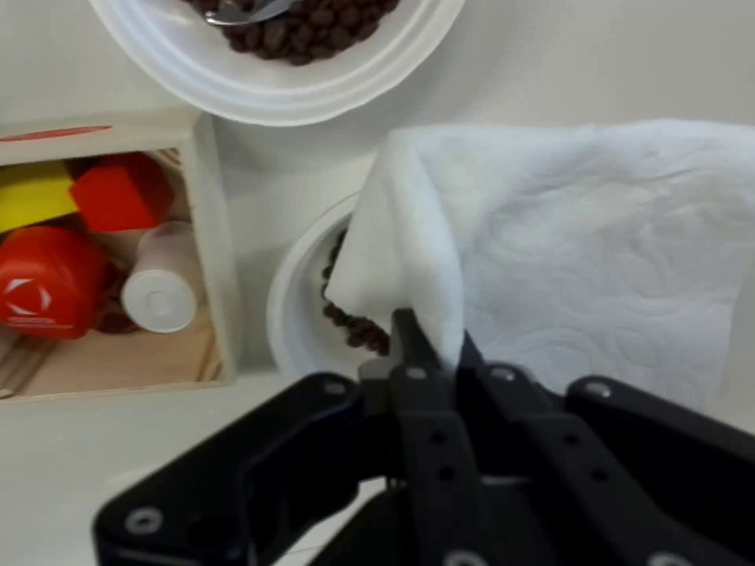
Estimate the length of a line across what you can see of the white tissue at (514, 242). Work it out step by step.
Physical span ≈ 12.1 cm
Edges: (351, 224), (746, 269)
Apparent span = √((746 - 351)² + (269 - 224)²) = 398 px
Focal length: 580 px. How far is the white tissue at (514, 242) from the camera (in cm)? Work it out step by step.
Depth = focal length · physical span / apparent span = 580 · 12.1 / 398 = 17.6 cm
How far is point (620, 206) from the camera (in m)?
0.169
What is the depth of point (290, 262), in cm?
27.3
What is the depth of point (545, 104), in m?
0.293
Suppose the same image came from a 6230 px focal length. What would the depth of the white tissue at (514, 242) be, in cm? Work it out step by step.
Depth = focal length · physical span / apparent span = 6230 · 12.1 / 398 = 189.4 cm
